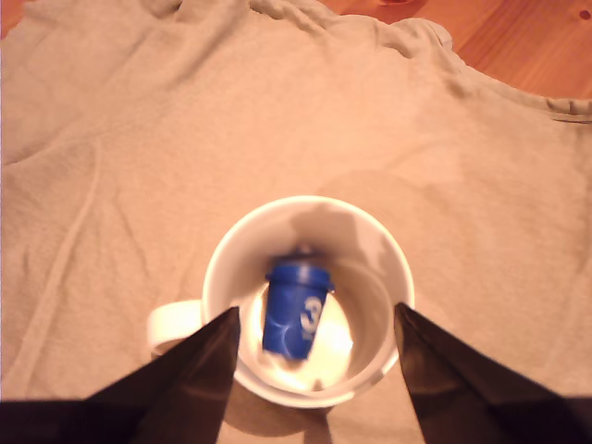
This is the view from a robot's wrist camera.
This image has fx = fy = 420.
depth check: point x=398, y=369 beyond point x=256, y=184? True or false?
false
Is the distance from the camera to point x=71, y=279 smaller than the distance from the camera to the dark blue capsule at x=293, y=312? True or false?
false
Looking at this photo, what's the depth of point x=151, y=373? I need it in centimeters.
8.8
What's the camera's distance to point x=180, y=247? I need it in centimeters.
24.4
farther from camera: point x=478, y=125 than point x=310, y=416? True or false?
true
